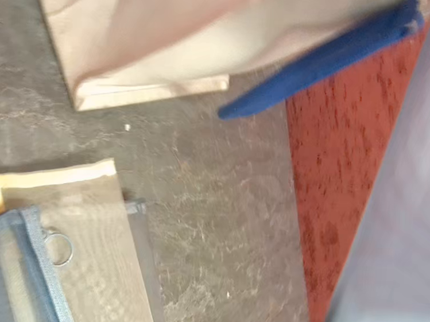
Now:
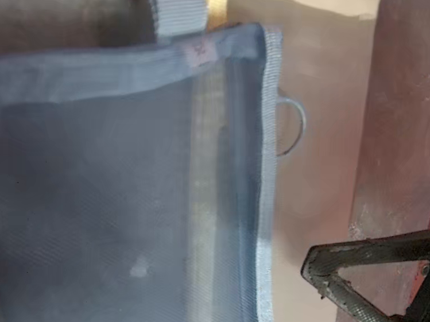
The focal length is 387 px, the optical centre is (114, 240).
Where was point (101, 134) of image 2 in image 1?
out of view
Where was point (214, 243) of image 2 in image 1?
[37, 321]
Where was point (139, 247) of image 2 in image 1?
out of view
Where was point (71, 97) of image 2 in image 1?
out of view
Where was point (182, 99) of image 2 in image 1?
out of view
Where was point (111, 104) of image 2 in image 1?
out of view
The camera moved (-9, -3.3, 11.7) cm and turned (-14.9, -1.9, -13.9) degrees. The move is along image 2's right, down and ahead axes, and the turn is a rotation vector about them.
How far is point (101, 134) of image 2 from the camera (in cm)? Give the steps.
Match in image 1: out of view, so can't triangulate
Estimated depth ≈ 11.5 cm
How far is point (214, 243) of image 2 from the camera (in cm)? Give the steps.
Match in image 1: (37, 321)
Lens distortion: small, but non-square pixels can throw off triangulation
Estimated depth ≈ 16.3 cm
